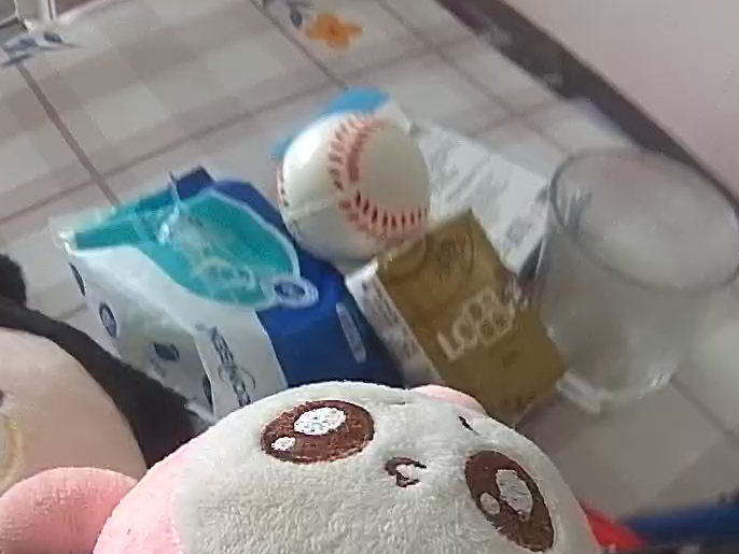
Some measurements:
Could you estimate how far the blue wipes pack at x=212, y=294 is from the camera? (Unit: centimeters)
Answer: 26.2 centimeters
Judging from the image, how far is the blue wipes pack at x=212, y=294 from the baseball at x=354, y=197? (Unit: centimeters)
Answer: 6.0 centimeters
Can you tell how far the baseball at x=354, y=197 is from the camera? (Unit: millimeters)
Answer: 274 millimeters
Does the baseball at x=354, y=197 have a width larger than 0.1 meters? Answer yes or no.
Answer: No
